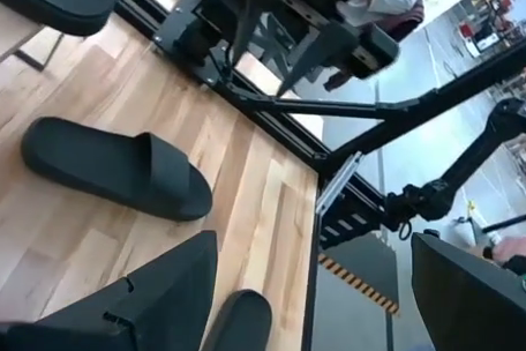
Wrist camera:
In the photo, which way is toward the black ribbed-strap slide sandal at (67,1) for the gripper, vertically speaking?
Up
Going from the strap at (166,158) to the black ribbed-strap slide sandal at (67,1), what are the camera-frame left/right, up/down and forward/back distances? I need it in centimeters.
3.8 centimetres to the left, 12.6 centimetres up and 15.6 centimetres back
